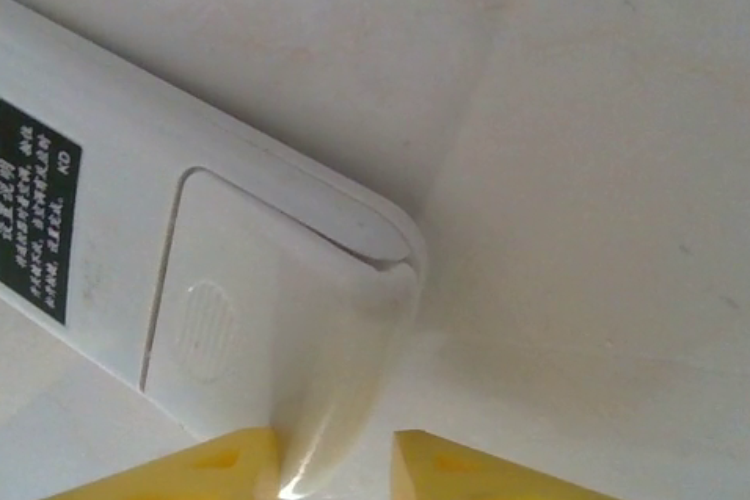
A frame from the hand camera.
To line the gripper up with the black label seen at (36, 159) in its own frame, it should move 4.6 centimeters to the left and 4.1 centimeters up.
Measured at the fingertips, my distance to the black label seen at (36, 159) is 6.5 centimeters.
